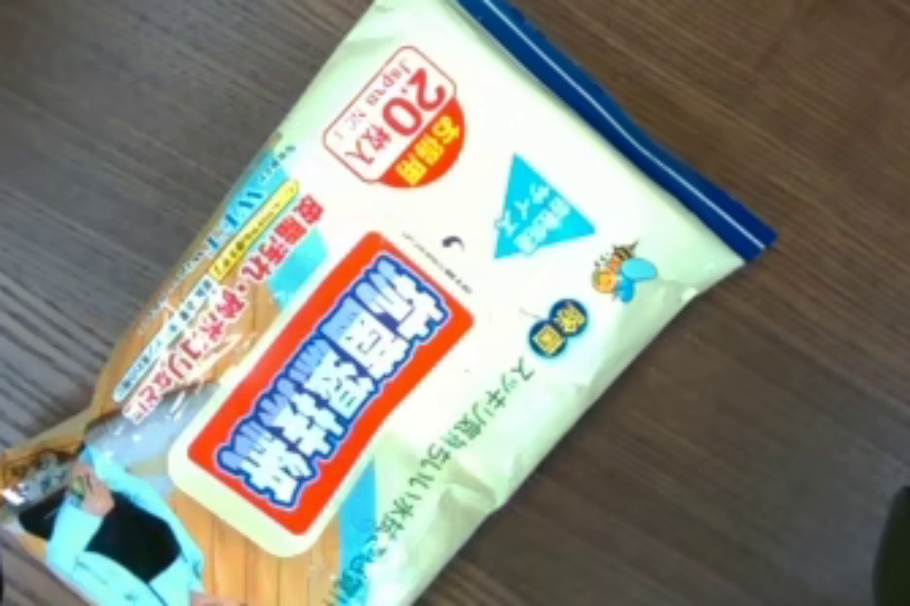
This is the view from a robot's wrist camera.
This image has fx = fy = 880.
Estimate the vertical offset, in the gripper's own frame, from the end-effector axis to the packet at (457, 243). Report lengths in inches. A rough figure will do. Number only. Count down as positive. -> 2
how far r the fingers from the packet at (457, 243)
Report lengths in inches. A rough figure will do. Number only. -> 7
